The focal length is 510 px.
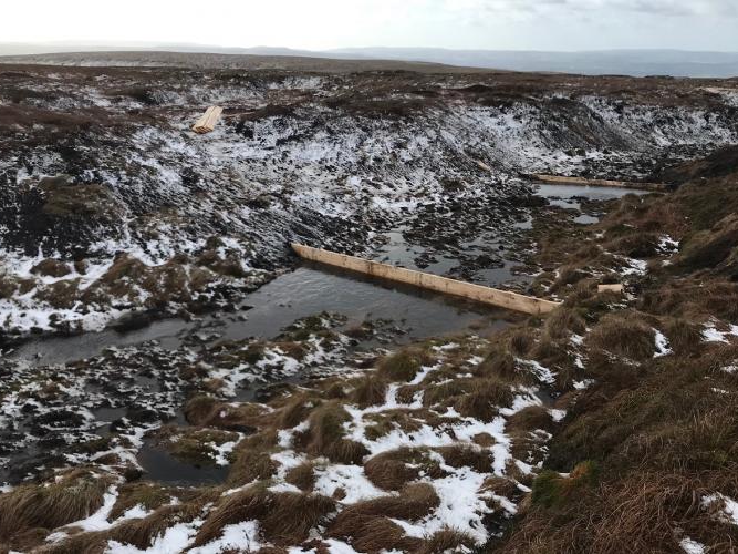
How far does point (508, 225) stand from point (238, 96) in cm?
4197

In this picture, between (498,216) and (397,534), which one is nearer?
(397,534)

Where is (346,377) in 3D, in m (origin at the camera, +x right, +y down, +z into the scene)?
(-0.57, 2.61, 13.25)

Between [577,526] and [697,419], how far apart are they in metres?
2.28

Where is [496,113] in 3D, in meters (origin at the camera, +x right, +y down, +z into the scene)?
(11.83, -15.15, 46.56)

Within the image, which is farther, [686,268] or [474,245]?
[474,245]

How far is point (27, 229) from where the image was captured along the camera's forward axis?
19475mm

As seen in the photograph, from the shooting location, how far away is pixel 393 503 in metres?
7.31

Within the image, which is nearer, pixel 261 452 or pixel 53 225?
pixel 261 452

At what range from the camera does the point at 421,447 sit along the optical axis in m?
8.98

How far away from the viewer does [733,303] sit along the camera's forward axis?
12.9 metres

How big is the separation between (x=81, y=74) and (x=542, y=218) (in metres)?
56.6

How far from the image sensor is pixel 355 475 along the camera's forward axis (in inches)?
328

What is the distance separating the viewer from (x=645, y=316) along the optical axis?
41.9 ft

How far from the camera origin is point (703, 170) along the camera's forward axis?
32454 mm

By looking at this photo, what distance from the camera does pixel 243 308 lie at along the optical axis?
1770cm

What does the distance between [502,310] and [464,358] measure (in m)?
4.84

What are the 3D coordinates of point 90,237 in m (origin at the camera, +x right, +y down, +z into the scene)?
(-10.65, -1.50, 19.87)

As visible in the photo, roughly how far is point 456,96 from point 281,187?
2838cm

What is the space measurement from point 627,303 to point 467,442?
898cm

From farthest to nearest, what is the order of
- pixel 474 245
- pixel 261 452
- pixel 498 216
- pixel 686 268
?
pixel 498 216 → pixel 474 245 → pixel 686 268 → pixel 261 452

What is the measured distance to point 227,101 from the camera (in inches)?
2175

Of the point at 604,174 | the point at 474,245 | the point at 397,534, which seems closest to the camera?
the point at 397,534
